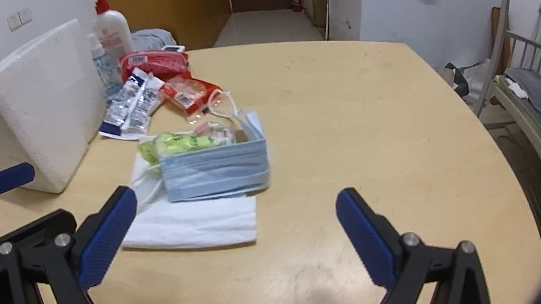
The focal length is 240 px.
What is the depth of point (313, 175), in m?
0.21
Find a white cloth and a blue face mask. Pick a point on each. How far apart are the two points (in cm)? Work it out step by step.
White cloth: pixel (162, 224), depth ≈ 17.5 cm
Blue face mask: pixel (238, 168), depth ≈ 19.3 cm
Difference in the image plane ≈ 7.7 cm
Depth difference = 19.3 - 17.5 = 1.8 cm
Total distance = √(difference in the image plane² + depth difference²) = √(7.7² + 1.8²) = 7.9 cm
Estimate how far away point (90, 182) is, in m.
0.24
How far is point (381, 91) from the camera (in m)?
0.30
